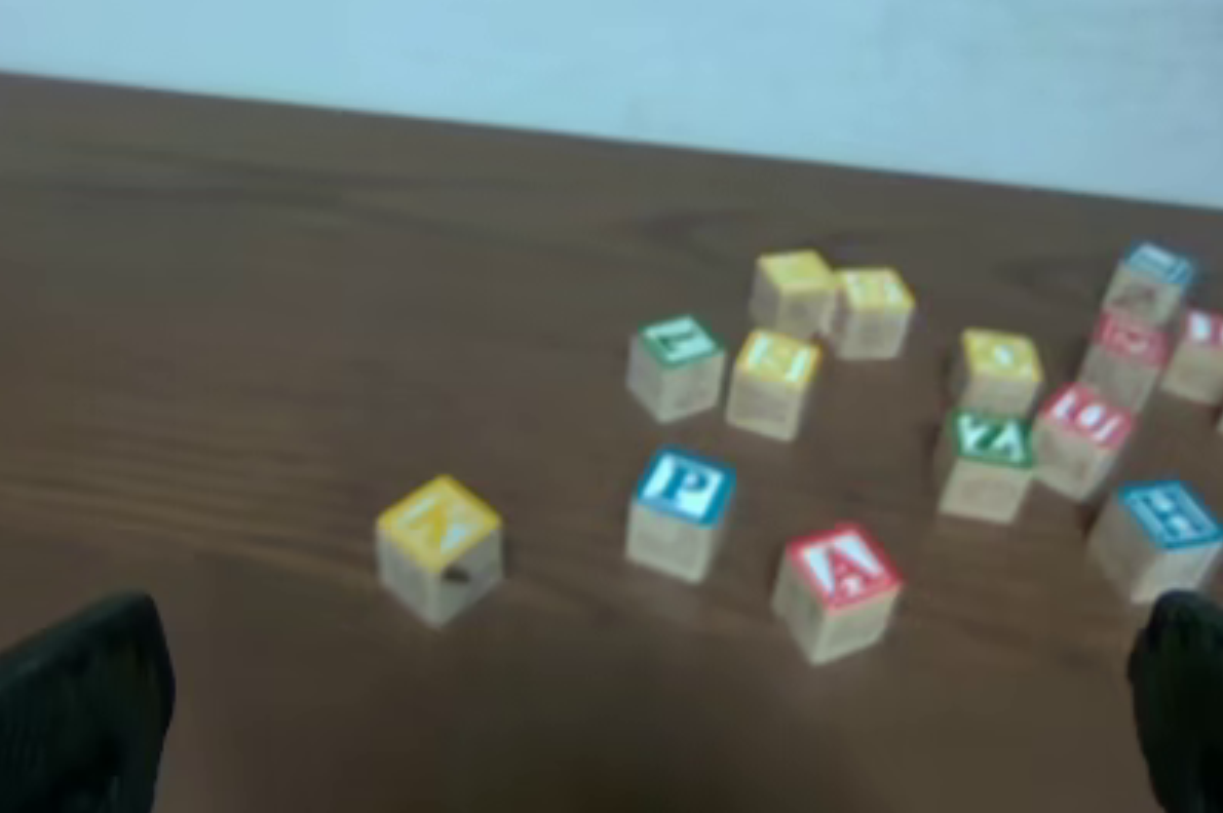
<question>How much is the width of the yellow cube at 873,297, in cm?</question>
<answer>3.5cm.</answer>
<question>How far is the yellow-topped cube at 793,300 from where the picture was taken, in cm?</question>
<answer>46.0cm.</answer>
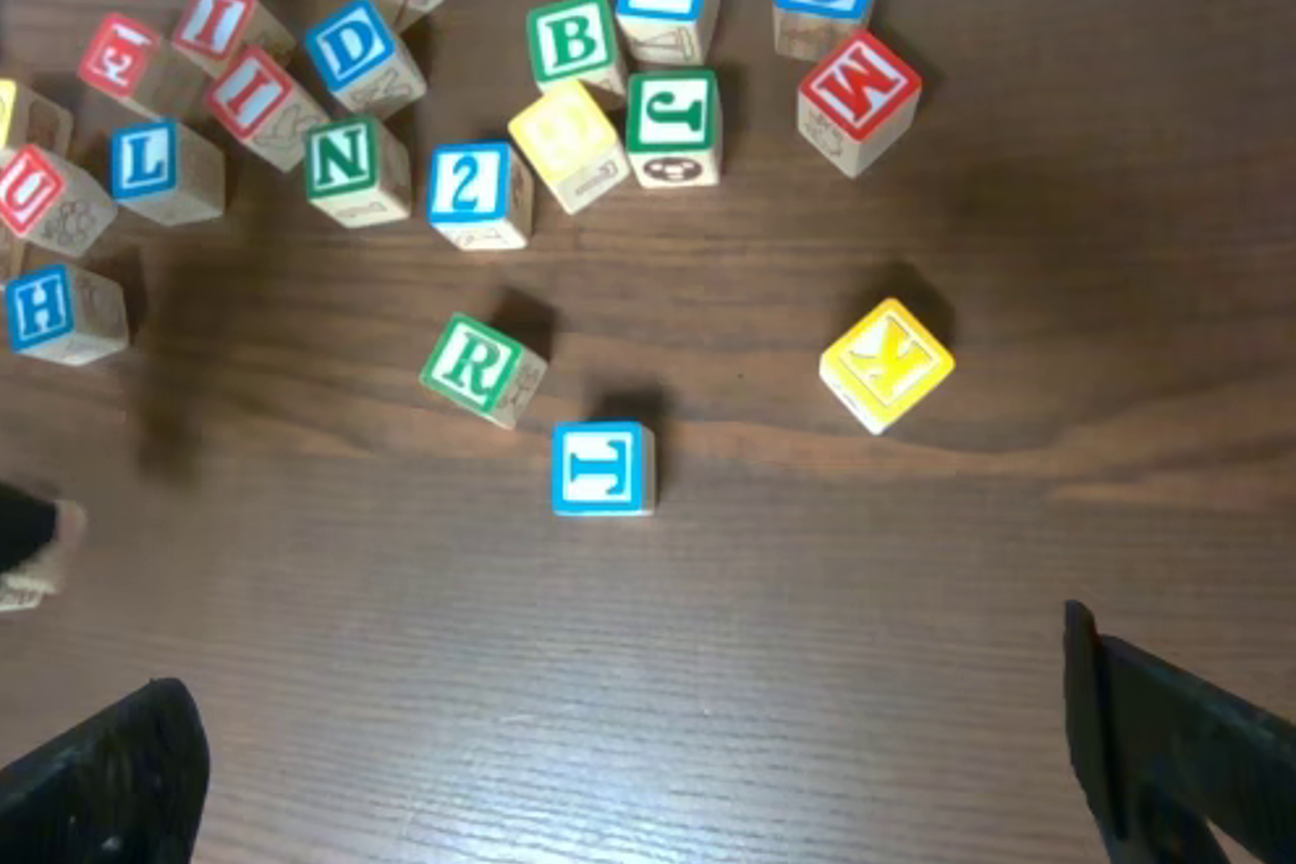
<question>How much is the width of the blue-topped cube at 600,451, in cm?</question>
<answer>3.3cm.</answer>
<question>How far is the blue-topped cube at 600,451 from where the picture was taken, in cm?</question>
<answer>28.3cm.</answer>
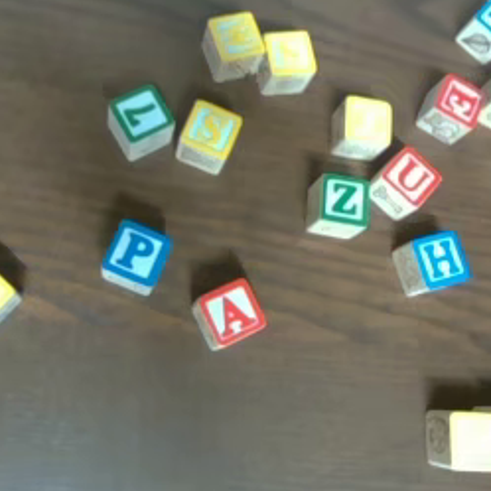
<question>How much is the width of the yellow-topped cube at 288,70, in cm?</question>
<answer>3.4cm.</answer>
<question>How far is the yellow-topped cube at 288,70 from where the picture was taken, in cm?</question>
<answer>40.4cm.</answer>
